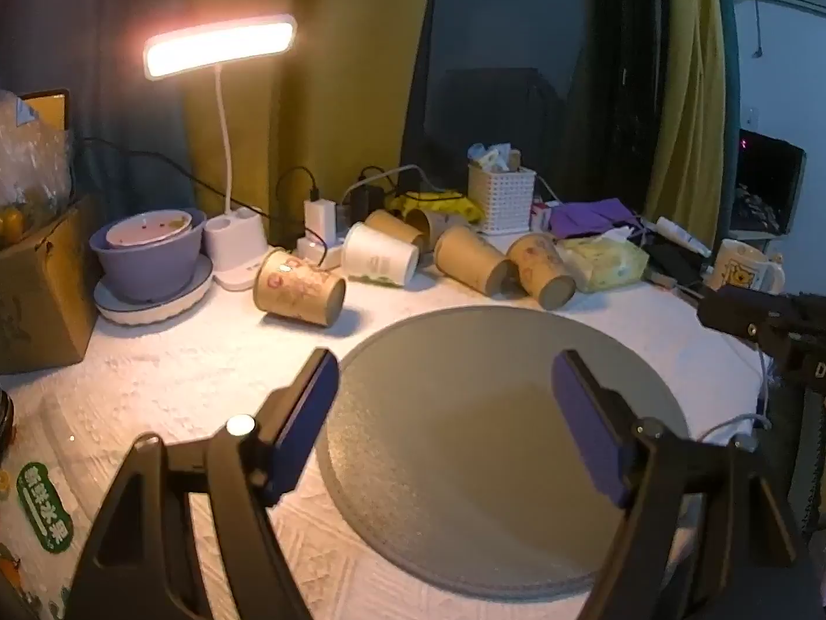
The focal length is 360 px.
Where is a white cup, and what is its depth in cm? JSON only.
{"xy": [375, 256], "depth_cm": 42.5}
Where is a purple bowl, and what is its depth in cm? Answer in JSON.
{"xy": [145, 272], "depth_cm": 29.0}
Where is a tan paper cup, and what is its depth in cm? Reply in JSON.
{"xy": [291, 288], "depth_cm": 33.0}
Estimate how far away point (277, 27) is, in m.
0.263
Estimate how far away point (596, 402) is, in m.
0.086
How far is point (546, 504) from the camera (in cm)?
18.6
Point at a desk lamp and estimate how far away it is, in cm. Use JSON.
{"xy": [235, 241], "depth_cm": 41.5}
